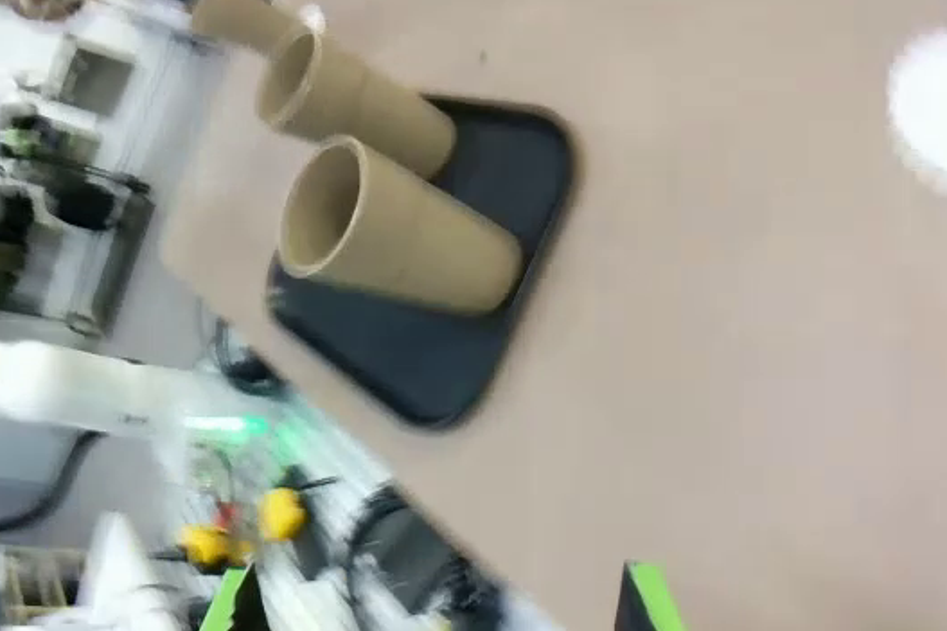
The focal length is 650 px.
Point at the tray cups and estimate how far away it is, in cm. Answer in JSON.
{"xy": [394, 245], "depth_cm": 37.4}
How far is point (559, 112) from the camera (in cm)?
45.8
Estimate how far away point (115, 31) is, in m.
3.241
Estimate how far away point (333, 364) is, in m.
0.579
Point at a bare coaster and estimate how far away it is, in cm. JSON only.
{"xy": [944, 101], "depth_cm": 25.6}
